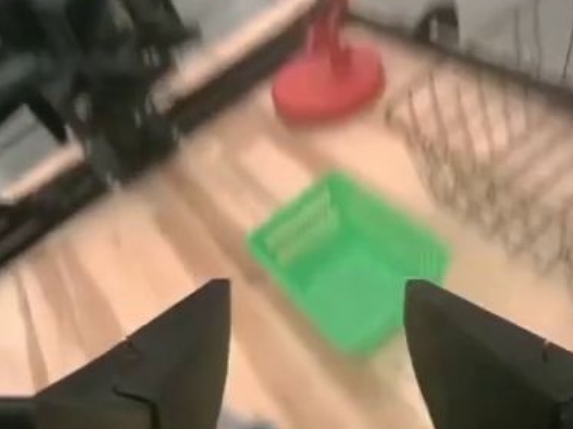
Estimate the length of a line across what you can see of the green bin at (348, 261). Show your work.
Real size ≈ 11.7 cm
Edge pixels: (298, 304), (404, 212)
Size in pixels = sqrt((404 - 298)^2 + (304 - 212)^2) = 140 px
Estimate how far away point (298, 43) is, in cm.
74.6
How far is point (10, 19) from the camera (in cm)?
47.1
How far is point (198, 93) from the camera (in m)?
0.753
